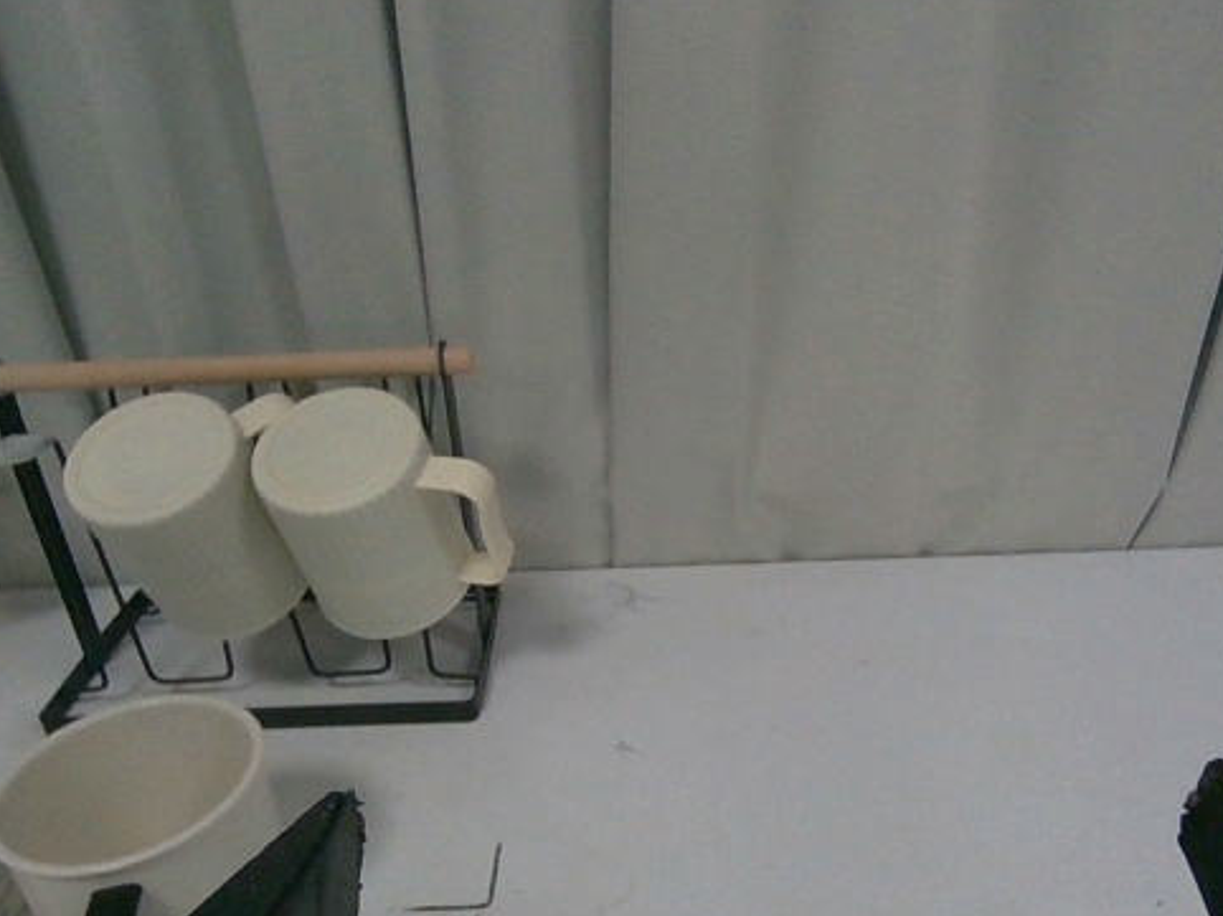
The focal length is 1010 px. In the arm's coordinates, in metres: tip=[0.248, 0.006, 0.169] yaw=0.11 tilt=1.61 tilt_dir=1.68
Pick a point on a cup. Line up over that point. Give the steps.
Cup: pixel (359, 496)
Going straight down, the gripper lands: below the image
Error right in the image ≈ -0.133 m
Error up in the image ≈ 0.307 m
Image right, in the arm's axes = (cos(yaw), sin(yaw)) = (cos(0.11), sin(0.11)) = (0.994, 0.110)
Image up, in the arm's axes = (-sin(yaw), cos(yaw)) = (-0.110, 0.994)
Move = error right × image right + error up × image up = -0.133 × (0.994, 0.110) + 0.307 × (-0.110, 0.994) = (-0.166, 0.291) m
New position = tip + move = (0.248, 0.006) + (-0.166, 0.291) = (0.082, 0.297) m
Length of the move = √((-0.166)² + 0.291²) = 0.335 m
Lined up before the move (within 0.02 m)? 0.335 ≥ 0.02, so no
